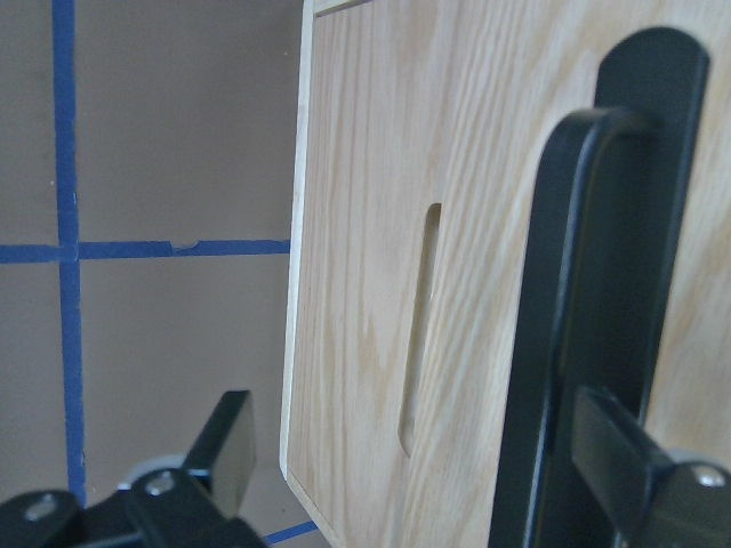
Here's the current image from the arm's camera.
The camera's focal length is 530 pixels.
Input: Should the TCP slide left or right to align with the handle seen at column 548, row 343?
Output: right
